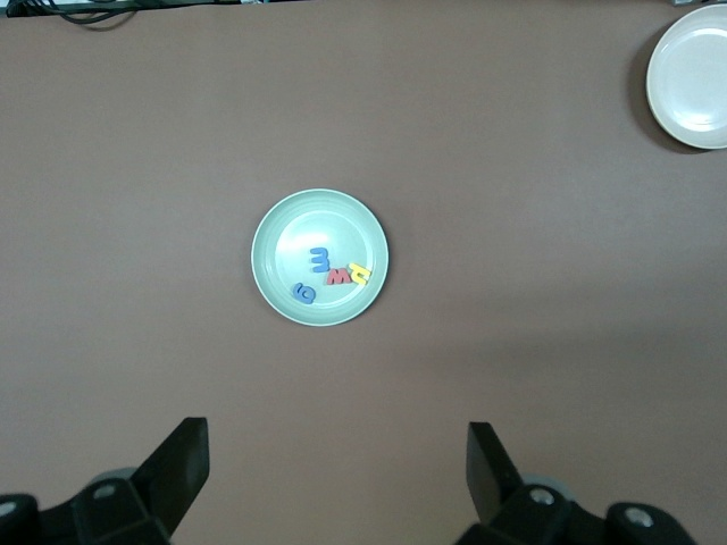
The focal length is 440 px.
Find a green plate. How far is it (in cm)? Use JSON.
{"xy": [274, 227], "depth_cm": 65.1}
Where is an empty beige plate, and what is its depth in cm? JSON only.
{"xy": [693, 74], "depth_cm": 64.2}
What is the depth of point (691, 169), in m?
0.654
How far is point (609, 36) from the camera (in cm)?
64.6
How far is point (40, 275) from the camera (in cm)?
67.1
